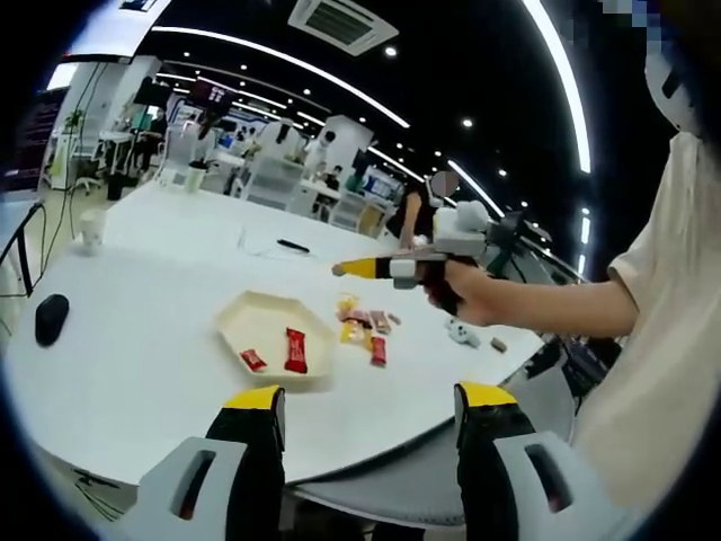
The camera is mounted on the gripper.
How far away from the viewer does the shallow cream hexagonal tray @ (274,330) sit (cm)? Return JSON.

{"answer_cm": 40.0}

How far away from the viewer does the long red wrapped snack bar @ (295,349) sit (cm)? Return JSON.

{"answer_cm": 36.5}

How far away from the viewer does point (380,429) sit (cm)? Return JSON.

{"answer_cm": 31.1}

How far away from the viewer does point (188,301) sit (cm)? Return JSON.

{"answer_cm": 34.4}

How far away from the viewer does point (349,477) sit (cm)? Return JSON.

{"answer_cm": 22.8}

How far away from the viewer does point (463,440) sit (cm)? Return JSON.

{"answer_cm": 7.2}

